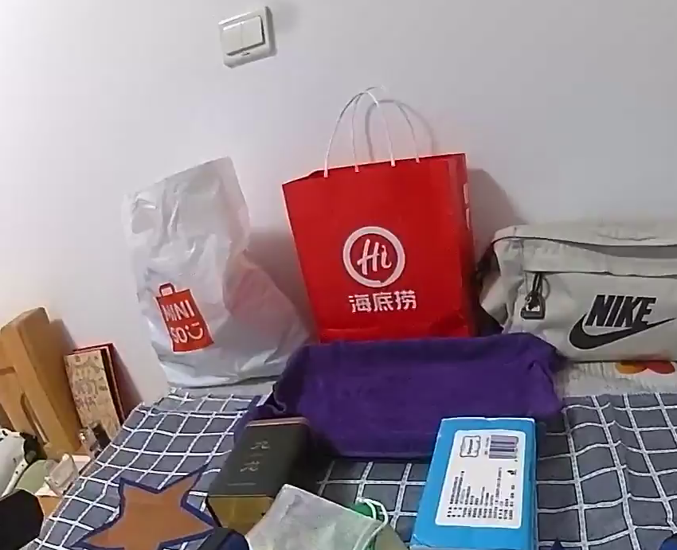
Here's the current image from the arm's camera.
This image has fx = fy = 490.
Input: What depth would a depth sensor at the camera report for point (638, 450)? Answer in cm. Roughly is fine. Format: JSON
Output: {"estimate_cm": 40}
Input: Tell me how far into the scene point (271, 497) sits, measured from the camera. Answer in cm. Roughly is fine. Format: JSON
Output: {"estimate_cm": 39}
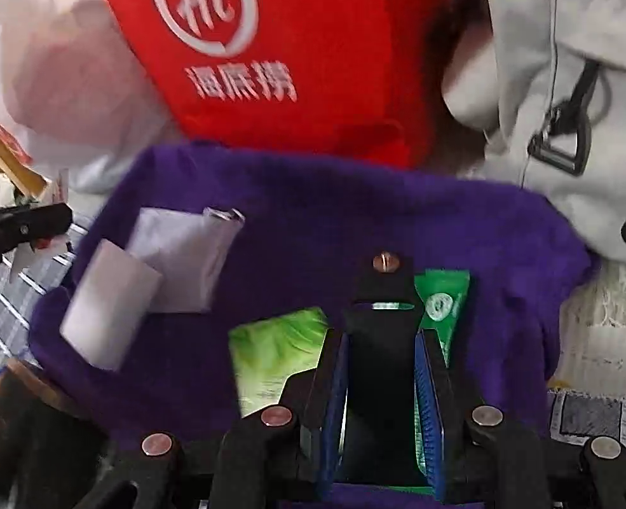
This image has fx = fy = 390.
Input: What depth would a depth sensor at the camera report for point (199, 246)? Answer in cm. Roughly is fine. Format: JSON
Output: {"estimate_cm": 28}
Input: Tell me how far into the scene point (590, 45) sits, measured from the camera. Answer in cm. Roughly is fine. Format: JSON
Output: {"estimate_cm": 12}
